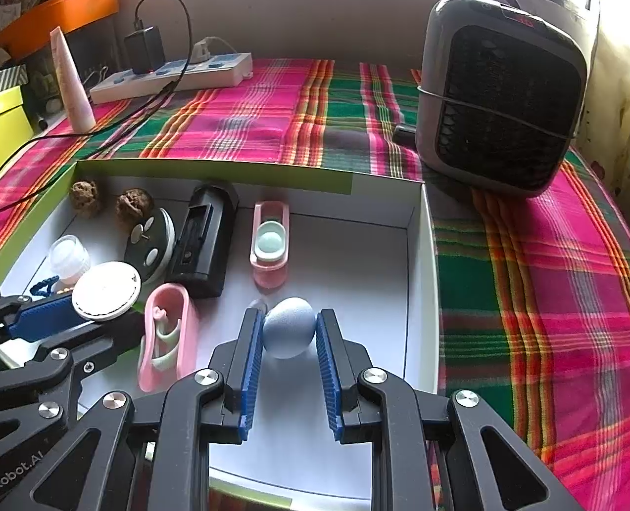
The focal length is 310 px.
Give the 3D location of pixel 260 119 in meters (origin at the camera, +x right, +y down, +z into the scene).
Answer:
(-0.049, -0.125, 0.257)

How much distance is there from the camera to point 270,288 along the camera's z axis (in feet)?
0.484

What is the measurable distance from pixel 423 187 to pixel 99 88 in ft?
1.534

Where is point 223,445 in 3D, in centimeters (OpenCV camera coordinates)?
(-3.5, 7.8, 10.2)

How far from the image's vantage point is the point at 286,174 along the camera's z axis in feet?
0.514

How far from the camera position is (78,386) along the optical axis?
74 mm

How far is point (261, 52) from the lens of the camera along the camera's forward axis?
17.31 inches

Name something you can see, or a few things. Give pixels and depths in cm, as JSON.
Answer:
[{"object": "grey heater", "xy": [499, 96], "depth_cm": 14.1}, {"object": "pink holder", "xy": [168, 338], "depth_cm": 11.6}, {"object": "white power strip", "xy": [215, 78], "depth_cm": 30.8}, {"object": "pale blue ball", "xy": [290, 327], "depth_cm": 11.2}]

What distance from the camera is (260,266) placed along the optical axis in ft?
0.435

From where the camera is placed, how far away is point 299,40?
417 mm

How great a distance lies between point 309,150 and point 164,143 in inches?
5.14

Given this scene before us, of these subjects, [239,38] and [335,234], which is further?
[239,38]

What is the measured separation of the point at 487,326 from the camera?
13.6 centimetres

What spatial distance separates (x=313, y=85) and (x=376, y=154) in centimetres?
16.4

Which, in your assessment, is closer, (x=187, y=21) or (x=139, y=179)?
(x=139, y=179)

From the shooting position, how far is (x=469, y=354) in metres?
0.128

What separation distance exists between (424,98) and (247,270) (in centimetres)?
15.7
